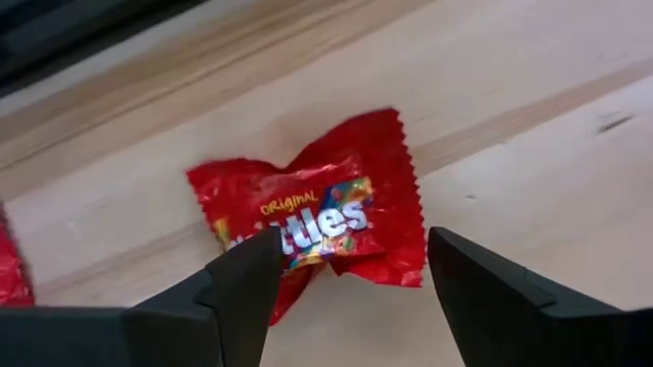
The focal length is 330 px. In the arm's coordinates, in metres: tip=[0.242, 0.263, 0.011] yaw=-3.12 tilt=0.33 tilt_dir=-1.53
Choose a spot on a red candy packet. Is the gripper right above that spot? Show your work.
Red candy packet: pixel (317, 216)
Where the gripper would land: (359, 243)
Error right in the image ≈ -0.013 m
Error up in the image ≈ 0.009 m
Image right, in the arm's axes = (cos(yaw), sin(yaw)) = (cos(-3.12), sin(-3.12)) = (-1.000, -0.022)
Image up, in the arm's axes = (-sin(yaw), cos(yaw)) = (0.022, -1.000)
Move = error right × image right + error up × image up = -0.013 × (-1.000, -0.022) + 0.009 × (0.022, -1.000) = (0.013, -0.009) m
New position = tip + move = (0.242, 0.263) + (0.013, -0.009) = (0.255, 0.254) m
Distance to move = √(0.013² + (-0.009)²) = 0.016 m
Lined up (within 0.02 m)? 0.016 < 0.02, so yes
